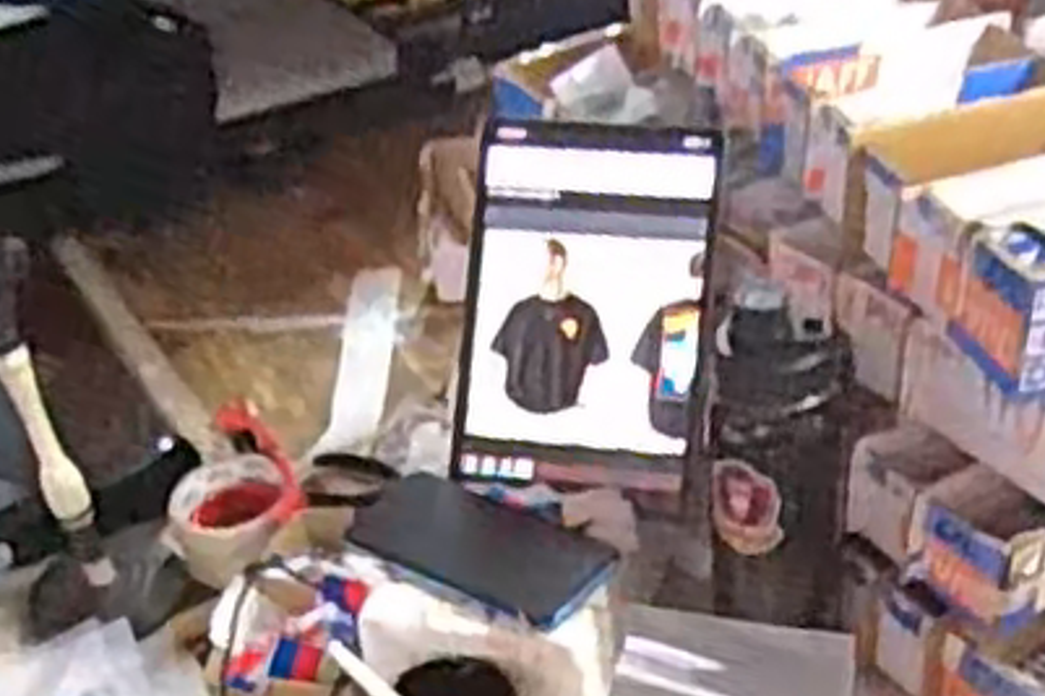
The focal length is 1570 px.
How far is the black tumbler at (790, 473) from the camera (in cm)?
90.0
